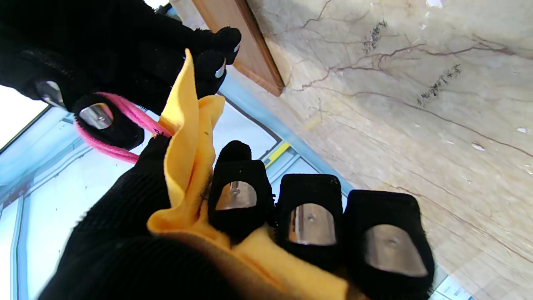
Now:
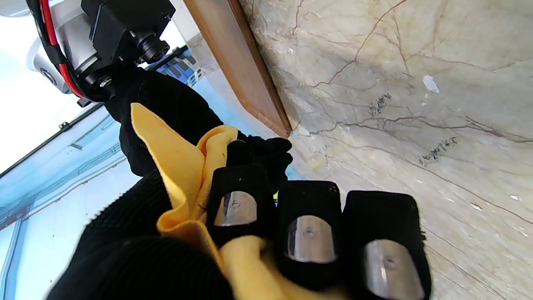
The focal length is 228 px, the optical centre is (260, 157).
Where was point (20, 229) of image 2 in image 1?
[24, 205]
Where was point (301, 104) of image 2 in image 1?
[291, 53]
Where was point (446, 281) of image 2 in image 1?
[442, 230]
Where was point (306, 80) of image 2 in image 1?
[294, 20]
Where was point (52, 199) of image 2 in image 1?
[50, 175]
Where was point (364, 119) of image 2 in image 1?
[358, 59]
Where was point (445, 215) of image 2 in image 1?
[444, 160]
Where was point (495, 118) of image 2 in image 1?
[508, 31]
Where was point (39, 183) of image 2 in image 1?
[36, 160]
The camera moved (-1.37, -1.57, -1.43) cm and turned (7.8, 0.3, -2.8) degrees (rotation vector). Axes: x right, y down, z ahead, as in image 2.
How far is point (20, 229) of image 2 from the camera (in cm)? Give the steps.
Same point in image 1: (24, 205)
Lens distortion: too large to triangulate
Depth by eye ≈ 70.5 cm
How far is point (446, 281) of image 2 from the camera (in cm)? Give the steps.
Same point in image 1: (442, 230)
Lens distortion: small
Corrected for the turn = (442, 230) rotated by (-7.8, -0.3, 2.8) degrees = (446, 275)
Shift in y = 275 - 281 = -6 px, too small to triangulate
Depth by eye ≈ 27.4 cm
